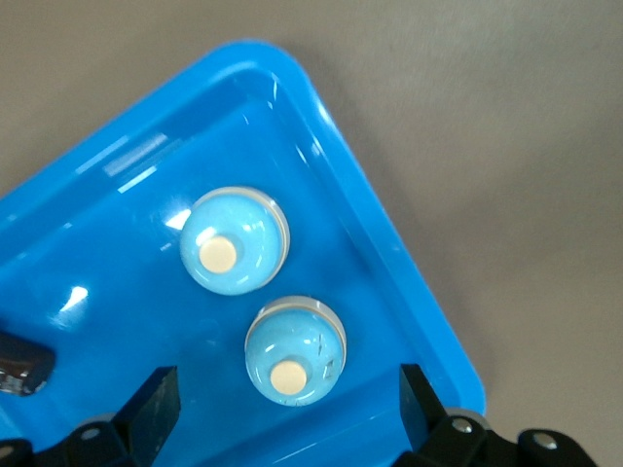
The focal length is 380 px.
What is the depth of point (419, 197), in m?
0.231
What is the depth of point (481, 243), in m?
0.233
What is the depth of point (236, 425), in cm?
26.7
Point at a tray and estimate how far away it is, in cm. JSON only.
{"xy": [98, 287], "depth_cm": 25.2}
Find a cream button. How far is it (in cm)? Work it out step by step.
Pixel: (217, 253)
Edge pixels: (199, 254), (237, 254)
Span in the image = 237 - 199 = 38 px
Actual span ≈ 2.0 cm
Depth = focal length × actual span / span in the image = 380 × 2.0 / 38 = 20.0 cm
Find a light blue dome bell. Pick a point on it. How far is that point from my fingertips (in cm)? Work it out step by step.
Where the fingertips would meet: at (288, 372), depth ≈ 16.4 cm
Light blue dome bell: at (235, 242), depth ≈ 20.2 cm
Forward = object depth - fingertip depth = 20.2 - 16.4 = 3.8 cm
Right of the fingertips ≈ -3.1 cm
Down from the fingertips ≈ -5.6 cm
Total distance = √(forward² + right² + down²) = √(3.8² + (-3.1)² + (-5.6)²) = 7.4 cm
